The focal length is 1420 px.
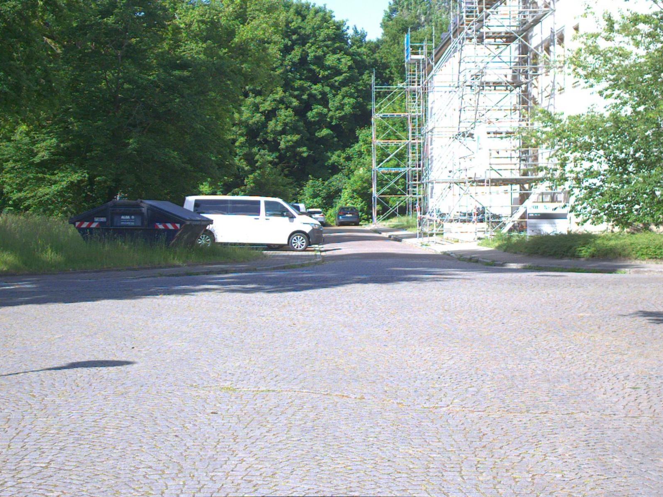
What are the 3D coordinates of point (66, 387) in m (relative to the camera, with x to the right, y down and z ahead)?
(-2.14, 1.12, 11.44)

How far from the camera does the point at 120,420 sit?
9770 mm

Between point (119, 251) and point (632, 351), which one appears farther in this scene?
point (119, 251)

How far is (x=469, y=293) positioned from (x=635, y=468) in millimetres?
14179

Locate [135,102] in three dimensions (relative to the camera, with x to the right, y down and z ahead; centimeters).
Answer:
(-974, -724, 7045)

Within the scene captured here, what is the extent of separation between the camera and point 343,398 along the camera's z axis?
10583 mm

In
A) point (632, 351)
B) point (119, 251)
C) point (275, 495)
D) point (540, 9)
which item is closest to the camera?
point (275, 495)

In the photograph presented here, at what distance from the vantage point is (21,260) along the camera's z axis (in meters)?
33.2

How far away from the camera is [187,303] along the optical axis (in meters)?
20.7

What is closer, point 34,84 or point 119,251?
point 119,251

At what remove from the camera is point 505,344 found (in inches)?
588

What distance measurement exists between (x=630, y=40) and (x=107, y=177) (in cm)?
3649

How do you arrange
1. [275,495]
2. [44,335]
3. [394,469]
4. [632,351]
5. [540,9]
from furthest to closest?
1. [540,9]
2. [44,335]
3. [632,351]
4. [394,469]
5. [275,495]

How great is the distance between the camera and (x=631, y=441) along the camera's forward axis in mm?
9120

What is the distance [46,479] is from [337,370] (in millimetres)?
4959

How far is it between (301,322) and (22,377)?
554 cm

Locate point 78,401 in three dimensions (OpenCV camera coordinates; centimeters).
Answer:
(-190, 114, 1062)

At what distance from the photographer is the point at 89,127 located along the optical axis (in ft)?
223

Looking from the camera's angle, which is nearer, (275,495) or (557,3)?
(275,495)

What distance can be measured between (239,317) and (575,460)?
10132 mm

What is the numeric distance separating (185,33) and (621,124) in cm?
4459

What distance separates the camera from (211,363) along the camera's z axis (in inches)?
518

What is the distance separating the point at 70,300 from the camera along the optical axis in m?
21.8
